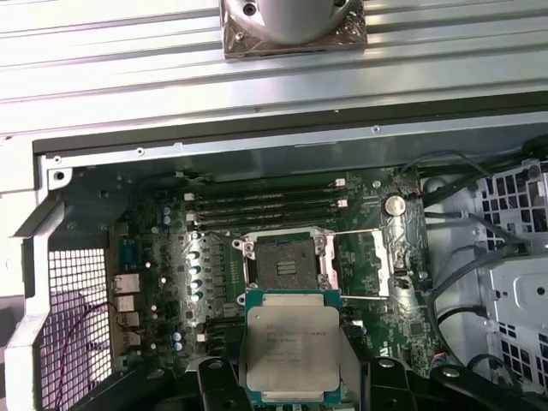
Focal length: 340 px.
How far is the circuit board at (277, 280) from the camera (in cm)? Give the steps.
True size ≈ 28.2 cm
Edges: (140, 290), (427, 270)
Size in the image = sqrt((427 - 140)^2 + (290 - 270)^2) = 288 px
Distance from the camera = focal length * true size / size in the image = 340 * 28.2 / 288 = 33.3 cm
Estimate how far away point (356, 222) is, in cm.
34.0
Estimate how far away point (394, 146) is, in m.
0.25
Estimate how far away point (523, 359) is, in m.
0.30
